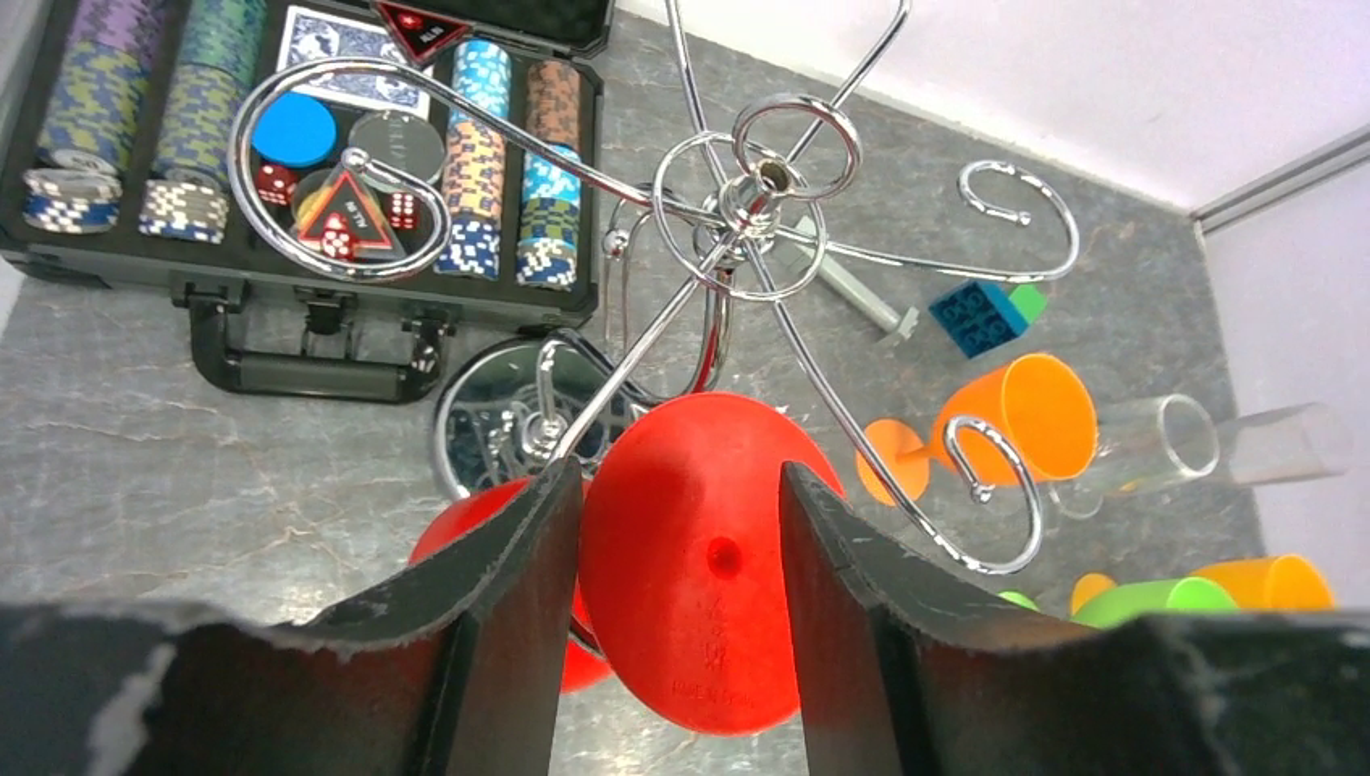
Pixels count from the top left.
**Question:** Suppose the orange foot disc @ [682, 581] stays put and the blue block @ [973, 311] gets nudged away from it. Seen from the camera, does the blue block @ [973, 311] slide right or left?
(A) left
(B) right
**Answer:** B

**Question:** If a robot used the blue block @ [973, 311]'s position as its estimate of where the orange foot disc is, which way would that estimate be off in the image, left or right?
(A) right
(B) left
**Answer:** A

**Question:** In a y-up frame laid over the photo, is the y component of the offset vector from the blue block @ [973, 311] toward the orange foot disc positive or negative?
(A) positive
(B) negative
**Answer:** B

